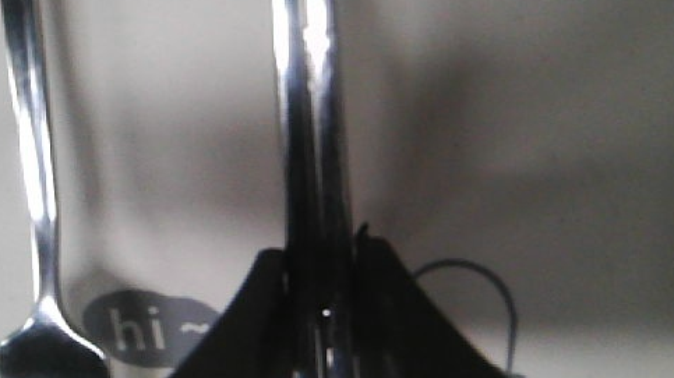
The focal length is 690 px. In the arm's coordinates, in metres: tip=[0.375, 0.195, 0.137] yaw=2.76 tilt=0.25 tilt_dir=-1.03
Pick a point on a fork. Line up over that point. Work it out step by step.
Fork: at (53, 371)
Going straight down, the gripper lands at: (328, 296)
Offset right in the picture ~ -0.055 m
Offset up in the picture ~ -0.021 m
Picture right, in the arm's axes = (cos(yaw), sin(yaw)) = (cos(2.76), sin(2.76)) = (-0.928, 0.372)
Picture up, in the arm's axes = (-sin(yaw), cos(yaw)) = (-0.372, -0.928)
Move = offset right * picture right + offset up * picture up = -0.055 * (-0.928, 0.372) + (-0.021) * (-0.372, -0.928) = (0.059, -0.001) m
Target = tip + move = (0.375, 0.195) + (0.059, -0.001) = (0.434, 0.194) m
Length of the move = sqrt(0.059**2 + (-0.001)**2) = 0.059 m
Lined up to begin with (within 0.02 m)? 0.059 >= 0.02, so no
